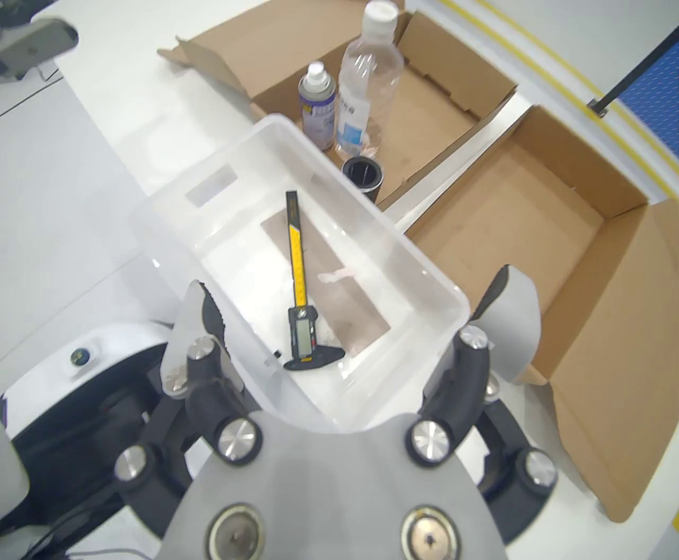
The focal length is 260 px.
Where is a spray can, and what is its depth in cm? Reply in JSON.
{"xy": [316, 86], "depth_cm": 28.5}
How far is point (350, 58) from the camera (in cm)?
25.0
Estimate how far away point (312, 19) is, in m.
0.41
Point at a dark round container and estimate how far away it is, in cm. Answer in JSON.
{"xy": [364, 172], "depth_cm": 31.0}
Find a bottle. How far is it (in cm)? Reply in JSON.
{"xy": [371, 70], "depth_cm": 24.4}
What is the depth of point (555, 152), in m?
0.37
